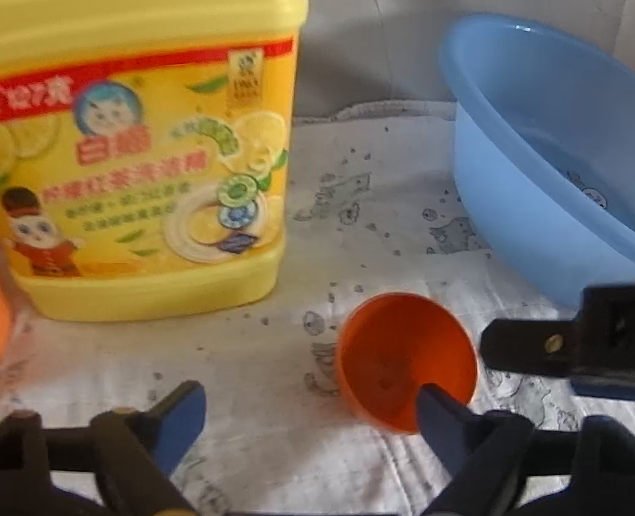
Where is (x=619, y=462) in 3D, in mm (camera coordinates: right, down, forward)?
(63, 41, 72)

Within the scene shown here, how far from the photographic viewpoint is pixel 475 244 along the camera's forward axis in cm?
29.4

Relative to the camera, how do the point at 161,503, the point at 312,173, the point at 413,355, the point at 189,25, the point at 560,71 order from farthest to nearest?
the point at 560,71 > the point at 312,173 > the point at 413,355 > the point at 189,25 > the point at 161,503

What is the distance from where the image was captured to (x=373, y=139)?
31.9 centimetres

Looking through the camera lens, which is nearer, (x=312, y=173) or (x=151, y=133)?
(x=151, y=133)

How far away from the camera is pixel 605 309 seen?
0.089 metres

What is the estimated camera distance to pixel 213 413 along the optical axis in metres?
0.201

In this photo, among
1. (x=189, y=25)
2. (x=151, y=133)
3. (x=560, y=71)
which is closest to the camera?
(x=189, y=25)

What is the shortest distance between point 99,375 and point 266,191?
0.123 metres

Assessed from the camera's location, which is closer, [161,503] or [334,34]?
[161,503]

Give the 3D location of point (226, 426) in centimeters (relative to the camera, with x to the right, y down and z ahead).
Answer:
(-4.2, 7.7, 19.8)

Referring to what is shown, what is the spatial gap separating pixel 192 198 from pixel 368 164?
16.0cm

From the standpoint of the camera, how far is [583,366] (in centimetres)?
9.0

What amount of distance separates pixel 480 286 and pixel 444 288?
0.083 ft

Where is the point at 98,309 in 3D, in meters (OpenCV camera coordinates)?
(-0.111, 0.025, 0.212)

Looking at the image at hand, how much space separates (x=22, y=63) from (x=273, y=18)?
88 millimetres

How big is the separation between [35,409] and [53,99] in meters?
0.147

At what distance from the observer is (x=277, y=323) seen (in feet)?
0.784

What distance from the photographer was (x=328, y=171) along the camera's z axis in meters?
0.303

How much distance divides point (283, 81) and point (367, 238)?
14.1cm

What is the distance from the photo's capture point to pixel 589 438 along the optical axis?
7.9cm

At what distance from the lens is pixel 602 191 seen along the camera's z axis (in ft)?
1.176

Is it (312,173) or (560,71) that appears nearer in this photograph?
(312,173)
